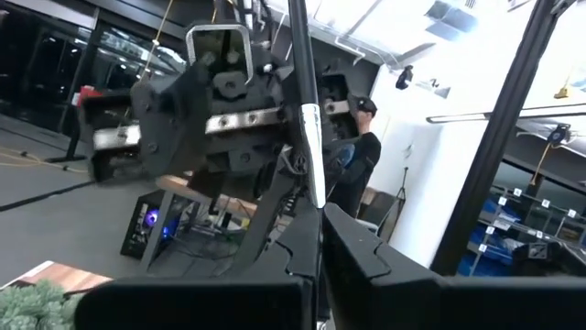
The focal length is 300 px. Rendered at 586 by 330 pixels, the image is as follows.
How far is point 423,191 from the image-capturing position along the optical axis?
4.03 meters

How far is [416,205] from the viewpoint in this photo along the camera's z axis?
4.06 meters

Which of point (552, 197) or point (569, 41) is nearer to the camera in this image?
point (569, 41)

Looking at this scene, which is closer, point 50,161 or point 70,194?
point 70,194

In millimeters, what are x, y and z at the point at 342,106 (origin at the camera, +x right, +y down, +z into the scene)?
(37, -47, 230)

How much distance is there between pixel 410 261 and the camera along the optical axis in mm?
65

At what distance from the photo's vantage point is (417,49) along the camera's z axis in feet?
12.93

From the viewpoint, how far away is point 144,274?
1994mm

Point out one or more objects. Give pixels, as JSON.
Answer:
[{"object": "light metal ferrule", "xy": [312, 157]}]

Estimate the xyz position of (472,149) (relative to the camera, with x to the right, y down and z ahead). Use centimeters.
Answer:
(223.4, -22.7, 371.4)

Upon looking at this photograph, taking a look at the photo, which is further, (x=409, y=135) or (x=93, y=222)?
(x=409, y=135)

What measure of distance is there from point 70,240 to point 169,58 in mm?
3093

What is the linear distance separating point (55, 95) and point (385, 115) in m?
5.05

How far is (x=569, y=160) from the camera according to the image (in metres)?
3.90

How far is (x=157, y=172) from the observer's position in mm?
171

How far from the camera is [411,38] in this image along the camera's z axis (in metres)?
3.81

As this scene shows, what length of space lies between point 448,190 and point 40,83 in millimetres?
6082

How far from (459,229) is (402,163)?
12.925 feet
